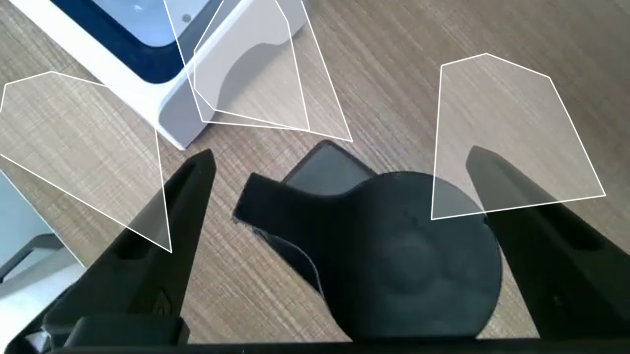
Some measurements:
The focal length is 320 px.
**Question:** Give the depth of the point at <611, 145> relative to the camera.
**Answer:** 198 mm

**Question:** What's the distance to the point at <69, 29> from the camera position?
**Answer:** 135 mm

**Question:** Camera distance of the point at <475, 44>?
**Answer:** 201 mm

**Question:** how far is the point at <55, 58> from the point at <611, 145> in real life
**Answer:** 342 mm

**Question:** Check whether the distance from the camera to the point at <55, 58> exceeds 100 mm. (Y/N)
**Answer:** Y

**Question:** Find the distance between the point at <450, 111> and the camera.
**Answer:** 196 mm

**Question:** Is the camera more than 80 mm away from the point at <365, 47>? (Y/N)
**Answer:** Y

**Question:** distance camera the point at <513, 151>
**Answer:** 195 mm

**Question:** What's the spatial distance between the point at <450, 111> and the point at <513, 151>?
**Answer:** 46 mm

